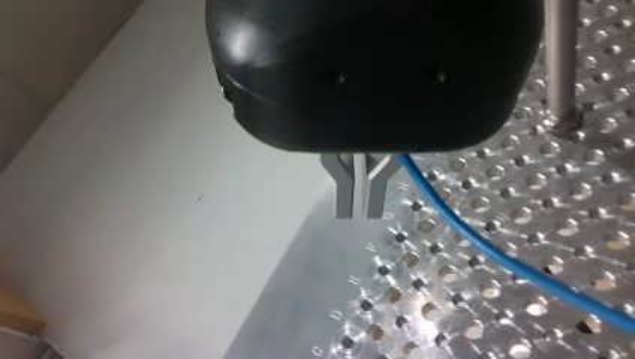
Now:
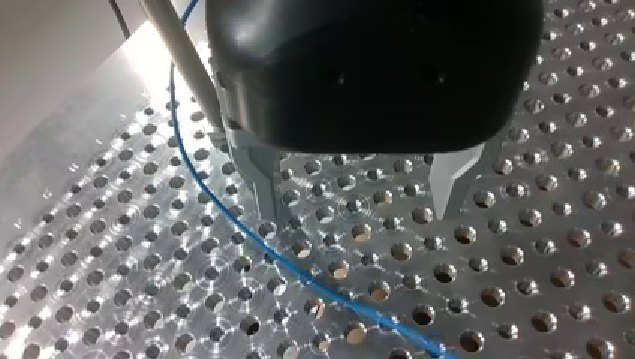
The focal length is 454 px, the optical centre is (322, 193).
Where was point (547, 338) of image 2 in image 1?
out of view
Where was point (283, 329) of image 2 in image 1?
out of view
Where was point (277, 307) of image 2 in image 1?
out of view
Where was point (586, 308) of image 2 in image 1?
out of view
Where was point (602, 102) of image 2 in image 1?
out of view
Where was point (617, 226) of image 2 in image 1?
out of view
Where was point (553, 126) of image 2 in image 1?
out of view
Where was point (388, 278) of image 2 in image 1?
out of view
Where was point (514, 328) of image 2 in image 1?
out of view
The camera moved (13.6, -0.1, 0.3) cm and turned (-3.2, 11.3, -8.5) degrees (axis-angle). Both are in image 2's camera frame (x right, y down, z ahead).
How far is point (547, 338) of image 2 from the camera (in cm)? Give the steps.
Same point in image 1: out of view, so can't triangulate
Estimated depth ≈ 17.1 cm
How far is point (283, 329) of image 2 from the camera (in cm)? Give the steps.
Same point in image 1: out of view, so can't triangulate
Estimated depth ≈ 19.0 cm
